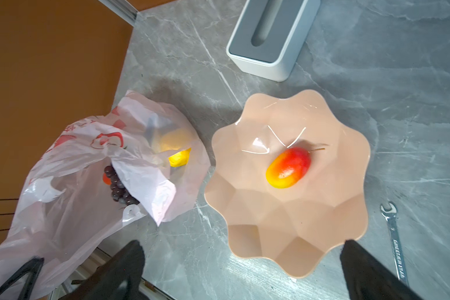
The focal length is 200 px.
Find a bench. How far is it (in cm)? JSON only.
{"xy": [425, 120], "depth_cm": 27.9}
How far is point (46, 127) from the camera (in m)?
0.559
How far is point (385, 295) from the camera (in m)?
0.067
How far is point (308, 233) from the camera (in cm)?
28.6
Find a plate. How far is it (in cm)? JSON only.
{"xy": [289, 226], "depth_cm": 31.1}
